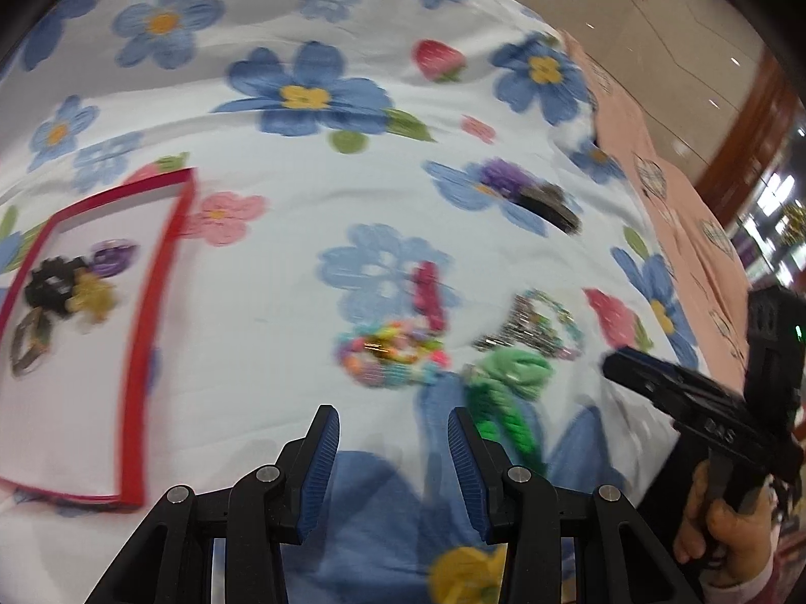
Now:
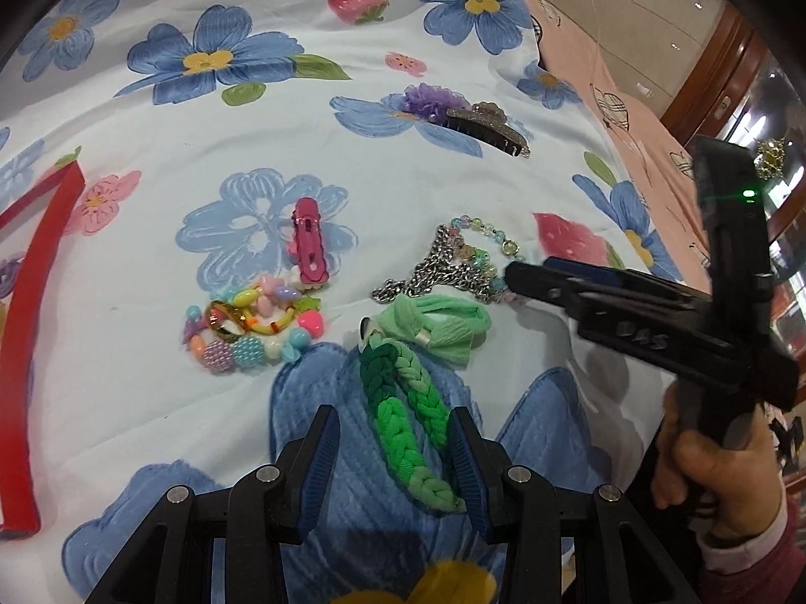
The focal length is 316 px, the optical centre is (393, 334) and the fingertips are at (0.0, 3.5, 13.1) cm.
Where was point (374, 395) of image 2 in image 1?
[475, 417]
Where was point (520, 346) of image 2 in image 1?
[568, 388]
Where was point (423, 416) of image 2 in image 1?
[509, 431]
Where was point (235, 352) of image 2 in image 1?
[387, 372]
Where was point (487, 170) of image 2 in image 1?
[549, 249]
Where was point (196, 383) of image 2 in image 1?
[352, 392]
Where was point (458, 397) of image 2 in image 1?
[532, 420]
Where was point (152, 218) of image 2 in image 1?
[287, 247]
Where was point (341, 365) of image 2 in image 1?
[462, 390]
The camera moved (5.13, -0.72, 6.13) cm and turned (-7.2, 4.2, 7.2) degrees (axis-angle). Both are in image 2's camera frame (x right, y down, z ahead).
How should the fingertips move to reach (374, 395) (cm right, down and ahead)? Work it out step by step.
Match in image 1: (475, 417)
Lens distortion: too large to triangulate
Estimated depth ≈ 12.2 cm
Right of the camera = (x - centre x) · depth / focal length = (374 - 393) · 12.2 / 316 = -0.7 cm
Down from the camera = (y - centre y) · depth / focal length = (395 - 334) · 12.2 / 316 = 2.4 cm
Offset = (right, down, depth) - fingertips = (-0.7, 2.4, 12.2) - (0.0, 3.5, 13.1) = (-0.7, -1.1, -0.9) cm
Between the fingers? maybe
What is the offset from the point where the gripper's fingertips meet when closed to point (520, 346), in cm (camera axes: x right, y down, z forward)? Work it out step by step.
Match in image 1: (568, 388)
Lens distortion: too large to triangulate
Estimated depth ≈ 16.0 cm
Right of the camera ≈ 6.9 cm
Down from the camera ≈ 0.6 cm
Offset = (right, down, depth) - fingertips = (6.9, 0.6, 16.0) - (0.0, 3.5, 13.1) = (6.9, -2.9, 2.9) cm
Between the fingers? no
